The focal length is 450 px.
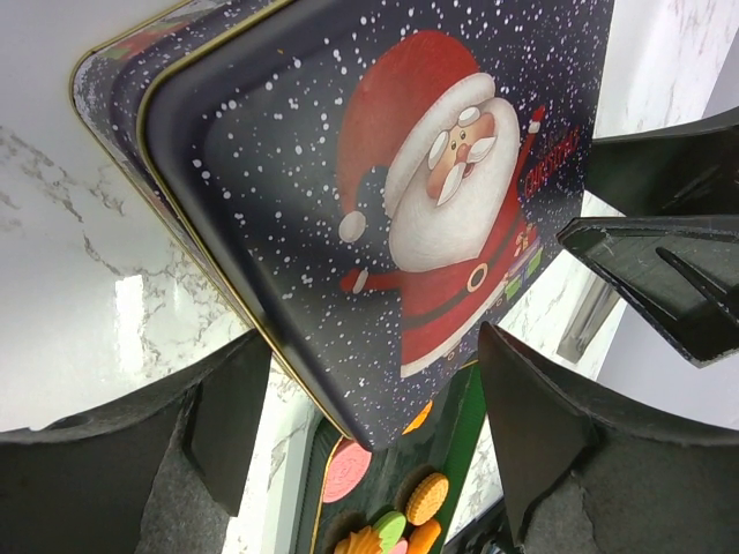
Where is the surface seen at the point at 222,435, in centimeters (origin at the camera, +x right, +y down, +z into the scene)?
(-3.6, 3.6, 10.4)

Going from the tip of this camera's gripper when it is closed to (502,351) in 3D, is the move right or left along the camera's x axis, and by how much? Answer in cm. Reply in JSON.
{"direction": "right", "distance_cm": 3.4}

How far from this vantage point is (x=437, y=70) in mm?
118

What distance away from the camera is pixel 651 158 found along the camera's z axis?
0.752 feet

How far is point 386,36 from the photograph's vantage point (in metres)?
0.10

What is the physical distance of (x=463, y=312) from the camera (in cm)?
18.7

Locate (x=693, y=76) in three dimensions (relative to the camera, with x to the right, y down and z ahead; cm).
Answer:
(36.7, -23.4, 51.8)

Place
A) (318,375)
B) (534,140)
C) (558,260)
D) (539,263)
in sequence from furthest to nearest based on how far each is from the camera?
(558,260) → (539,263) → (534,140) → (318,375)

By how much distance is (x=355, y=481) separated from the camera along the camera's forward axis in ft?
0.96

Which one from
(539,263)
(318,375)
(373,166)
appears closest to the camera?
(373,166)

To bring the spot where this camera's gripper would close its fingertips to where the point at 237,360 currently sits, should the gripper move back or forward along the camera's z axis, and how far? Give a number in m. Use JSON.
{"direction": "back", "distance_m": 0.033}

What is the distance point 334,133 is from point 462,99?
0.05 meters

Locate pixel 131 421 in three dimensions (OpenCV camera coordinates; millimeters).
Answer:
(-40, 23, 73)

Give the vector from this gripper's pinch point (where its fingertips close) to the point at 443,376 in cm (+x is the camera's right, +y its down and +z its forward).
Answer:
(3.2, 2.5, 5.0)

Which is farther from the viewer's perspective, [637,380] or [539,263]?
[637,380]

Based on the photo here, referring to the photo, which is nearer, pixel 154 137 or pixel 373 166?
pixel 154 137

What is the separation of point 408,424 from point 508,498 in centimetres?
8.5

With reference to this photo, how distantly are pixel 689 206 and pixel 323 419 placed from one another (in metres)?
0.23

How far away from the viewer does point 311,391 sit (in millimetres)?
150

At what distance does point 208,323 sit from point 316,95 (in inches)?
4.73

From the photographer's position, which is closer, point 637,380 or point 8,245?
point 8,245

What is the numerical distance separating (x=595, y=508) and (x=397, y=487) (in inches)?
12.76

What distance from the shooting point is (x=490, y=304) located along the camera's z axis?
0.20 m

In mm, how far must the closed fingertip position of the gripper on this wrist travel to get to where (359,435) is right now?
47

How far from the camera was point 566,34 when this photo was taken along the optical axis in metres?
0.16

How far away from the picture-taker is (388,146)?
11.6cm
